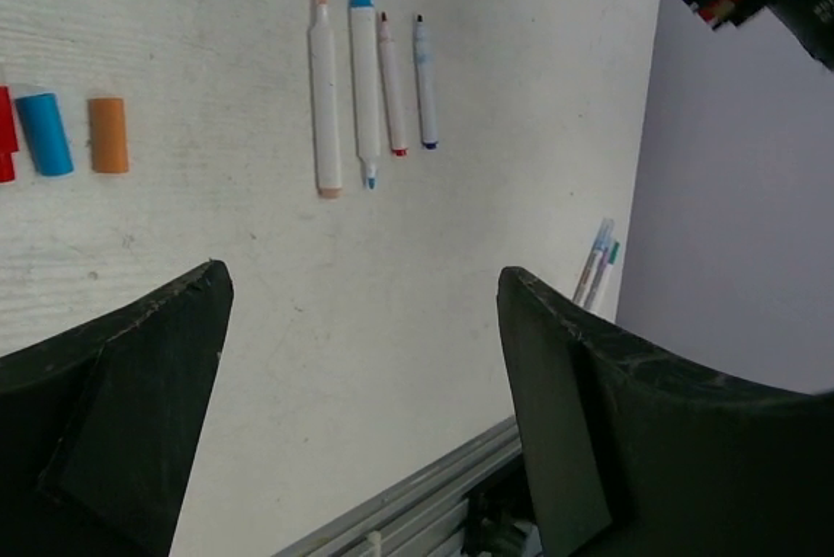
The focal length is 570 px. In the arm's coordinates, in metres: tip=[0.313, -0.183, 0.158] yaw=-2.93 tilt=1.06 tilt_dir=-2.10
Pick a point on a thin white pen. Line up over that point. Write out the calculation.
Thin white pen: at (387, 44)
Going straight down, the gripper lands at: (111, 212)
Offset right in the image ≈ 0.168 m
Offset up in the image ≈ 0.081 m
Image right, in the arm's axes = (cos(yaw), sin(yaw)) = (cos(-2.93), sin(-2.93)) = (-0.978, -0.210)
Image up, in the arm's axes = (-sin(yaw), cos(yaw)) = (0.210, -0.978)
Move = offset right × image right + offset up × image up = 0.168 × (-0.978, -0.210) + 0.081 × (0.210, -0.978) = (-0.147, -0.114) m
Goal = tip + move = (0.313, -0.183) + (-0.147, -0.114) = (0.166, -0.297) m
Distance to move = √((-0.147)² + (-0.114)²) = 0.186 m
Already lined up (within 0.02 m)? 0.186 ≥ 0.02, so no
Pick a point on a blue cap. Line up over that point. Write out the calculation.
Blue cap: at (38, 112)
Going straight down, the gripper lands at: (111, 212)
Offset right in the image ≈ -0.027 m
Offset up in the image ≈ 0.043 m
Image right, in the arm's axes = (cos(yaw), sin(yaw)) = (cos(-2.93), sin(-2.93)) = (-0.978, -0.210)
Image up, in the arm's axes = (-sin(yaw), cos(yaw)) = (0.210, -0.978)
Move = offset right × image right + offset up × image up = -0.027 × (-0.978, -0.210) + 0.043 × (0.210, -0.978) = (0.035, -0.036) m
Goal = tip + move = (0.313, -0.183) + (0.035, -0.036) = (0.348, -0.219) m
Distance to move = √(0.035² + (-0.036)²) = 0.050 m
Already lined up (within 0.02 m)? 0.050 ≥ 0.02, so no
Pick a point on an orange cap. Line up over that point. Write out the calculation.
Orange cap: at (106, 109)
Going straight down, the gripper lands at: (111, 212)
Offset right in the image ≈ -0.002 m
Offset up in the image ≈ 0.043 m
Image right, in the arm's axes = (cos(yaw), sin(yaw)) = (cos(-2.93), sin(-2.93)) = (-0.978, -0.210)
Image up, in the arm's axes = (-sin(yaw), cos(yaw)) = (0.210, -0.978)
Move = offset right × image right + offset up × image up = -0.002 × (-0.978, -0.210) + 0.043 × (0.210, -0.978) = (0.011, -0.042) m
Goal = tip + move = (0.313, -0.183) + (0.011, -0.042) = (0.324, -0.225) m
Distance to move = √(0.011² + (-0.042)²) = 0.043 m
Already lined up (within 0.02 m)? 0.043 ≥ 0.02, so no
